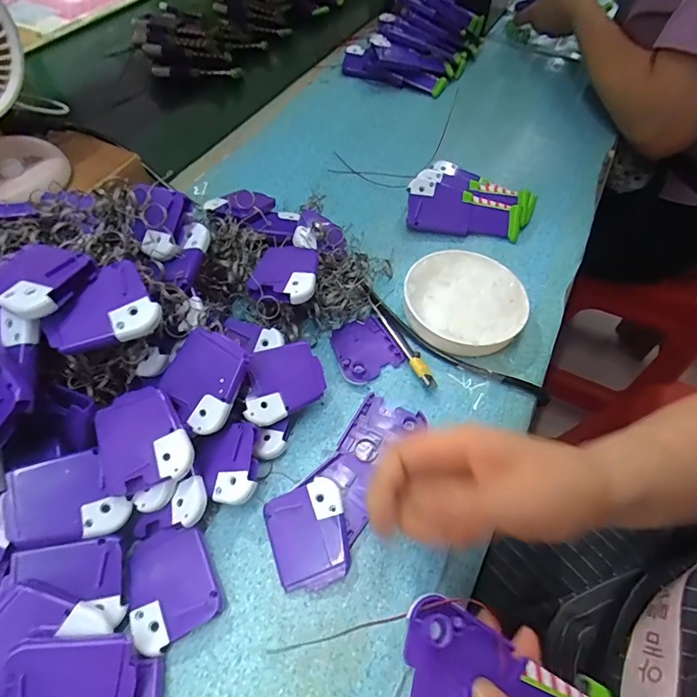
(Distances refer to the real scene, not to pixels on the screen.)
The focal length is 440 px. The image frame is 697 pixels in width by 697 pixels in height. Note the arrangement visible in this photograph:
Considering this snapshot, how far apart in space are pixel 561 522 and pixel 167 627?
0.227 m

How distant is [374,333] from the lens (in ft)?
1.264

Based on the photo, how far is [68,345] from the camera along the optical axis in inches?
10.04

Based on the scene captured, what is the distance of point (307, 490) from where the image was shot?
0.977ft

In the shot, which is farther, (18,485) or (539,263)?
(539,263)

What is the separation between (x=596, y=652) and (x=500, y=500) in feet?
0.720

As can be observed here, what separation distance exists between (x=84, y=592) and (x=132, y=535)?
38 millimetres

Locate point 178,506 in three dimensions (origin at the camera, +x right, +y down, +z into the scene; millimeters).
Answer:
(-109, 101, 280)

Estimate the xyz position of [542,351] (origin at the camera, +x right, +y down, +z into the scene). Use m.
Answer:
(0.171, 0.002, 0.384)

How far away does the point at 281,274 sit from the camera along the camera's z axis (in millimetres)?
351

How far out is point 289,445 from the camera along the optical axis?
0.329 meters

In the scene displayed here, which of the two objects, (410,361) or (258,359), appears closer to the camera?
(258,359)

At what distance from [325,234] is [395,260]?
7.7cm

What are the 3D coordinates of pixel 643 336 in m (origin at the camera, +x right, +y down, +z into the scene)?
(0.821, -0.034, 1.218)

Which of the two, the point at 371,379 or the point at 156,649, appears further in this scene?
the point at 371,379

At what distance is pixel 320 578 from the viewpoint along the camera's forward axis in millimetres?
273

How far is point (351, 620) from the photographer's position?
0.878 ft

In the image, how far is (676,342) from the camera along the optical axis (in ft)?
2.816

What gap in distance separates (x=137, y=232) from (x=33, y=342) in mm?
111

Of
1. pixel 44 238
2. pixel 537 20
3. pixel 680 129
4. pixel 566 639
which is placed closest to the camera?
pixel 44 238

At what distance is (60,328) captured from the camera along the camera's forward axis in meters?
0.258

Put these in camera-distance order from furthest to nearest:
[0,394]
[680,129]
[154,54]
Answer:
1. [154,54]
2. [680,129]
3. [0,394]

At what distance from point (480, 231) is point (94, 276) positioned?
0.358 meters
